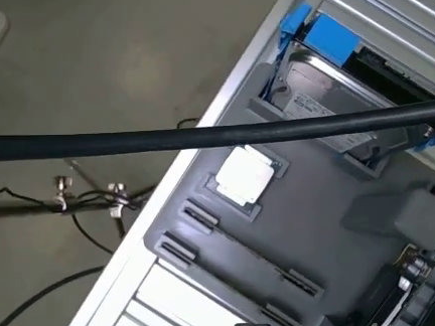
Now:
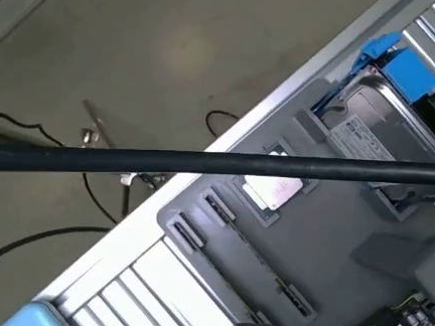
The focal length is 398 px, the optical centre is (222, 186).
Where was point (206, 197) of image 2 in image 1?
[185, 210]
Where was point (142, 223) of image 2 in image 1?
[132, 252]
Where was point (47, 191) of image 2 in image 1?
[46, 245]
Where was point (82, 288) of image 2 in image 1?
out of view
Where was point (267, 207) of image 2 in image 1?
[246, 202]
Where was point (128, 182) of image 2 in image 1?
[118, 214]
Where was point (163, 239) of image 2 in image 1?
[158, 262]
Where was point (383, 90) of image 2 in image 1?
[312, 61]
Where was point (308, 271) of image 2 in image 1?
[304, 251]
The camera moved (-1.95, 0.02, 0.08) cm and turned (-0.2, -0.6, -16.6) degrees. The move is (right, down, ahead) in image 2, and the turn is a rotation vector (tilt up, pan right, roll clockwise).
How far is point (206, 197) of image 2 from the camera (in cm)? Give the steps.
In image 1: (185, 210)
Lens distortion: small
Without the rotation = (185, 210) rotated by (0.2, 0.6, 16.6) degrees = (184, 198)
Parallax in x = 184 - 206 = -22 px
Pixels from centre = 184 - 222 = -38 px
Depth = (focal length × move right - pixels from centre × move ahead) / parallax = (398 × (-1.95) - (-38) × 0.08) / (-22) = (-776.1 - (-3.04)) / (-22) = -773.06 / (-22) = 35.1 cm
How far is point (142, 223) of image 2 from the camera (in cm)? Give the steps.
In image 1: (132, 252)
Lens distortion: small
Without the rotation = (132, 252) rotated by (0.2, 0.6, 16.6) degrees = (122, 223)
Parallax in x = 122 - 142 = -20 px
Pixels from centre = 122 - 222 = -100 px
Depth = (focal length × move right - pixels from centre × move ahead) / parallax = (398 × (-1.95) - (-100) × 0.08) / (-20) = (-776.1 - (-8)) / (-20) = -768.1 / (-20) = 38.4 cm
